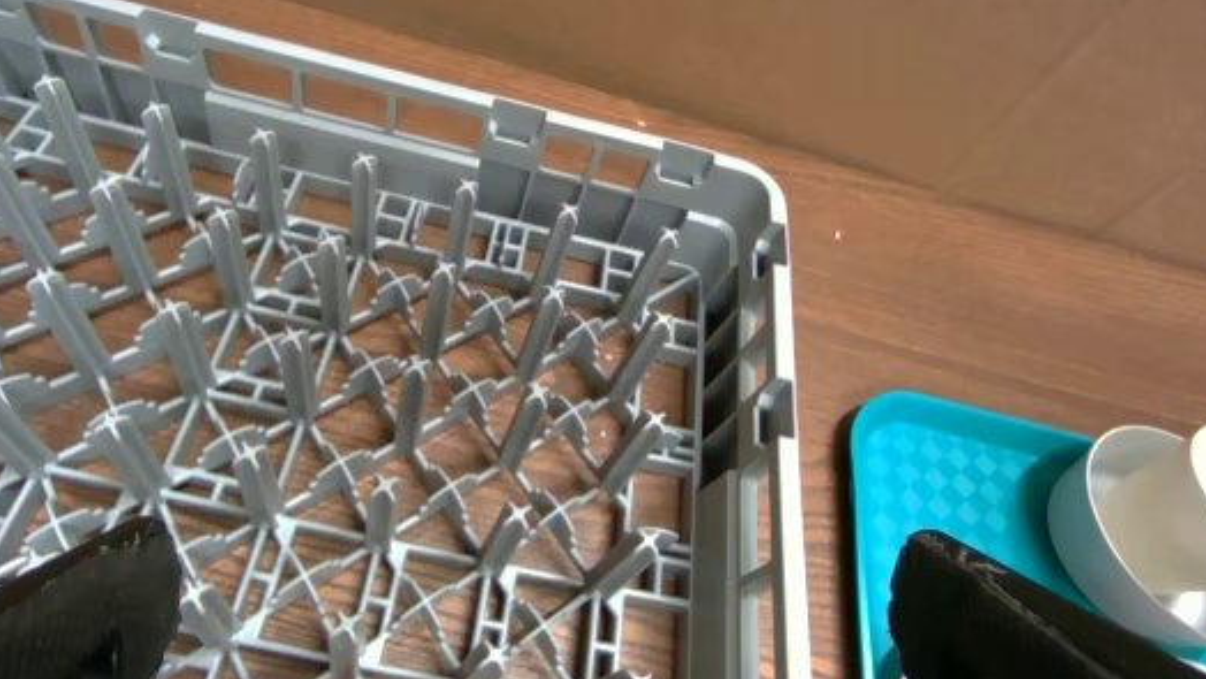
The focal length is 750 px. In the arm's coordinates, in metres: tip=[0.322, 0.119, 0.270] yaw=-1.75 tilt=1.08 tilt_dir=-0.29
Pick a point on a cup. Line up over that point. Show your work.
Cup: at (1188, 509)
Going straight down, the gripper lands: below the picture
Error right in the picture ≈ 0.371 m
Error up in the picture ≈ 0.100 m
Picture right, in the arm's axes = (cos(yaw), sin(yaw)) = (cos(-1.75), sin(-1.75)) = (-0.178, -0.984)
Picture up, in the arm's axes = (-sin(yaw), cos(yaw)) = (0.984, -0.178)
Move = error right * picture right + error up * picture up = 0.371 * (-0.178, -0.984) + 0.100 * (0.984, -0.178) = (0.032, -0.383) m
Target = tip + move = (0.322, 0.119) + (0.032, -0.383) = (0.354, -0.264) m
Distance to move = sqrt(0.032^2 + (-0.383)^2) = 0.384 m
Lined up already (within 0.02 m)? 0.384 >= 0.02, so no
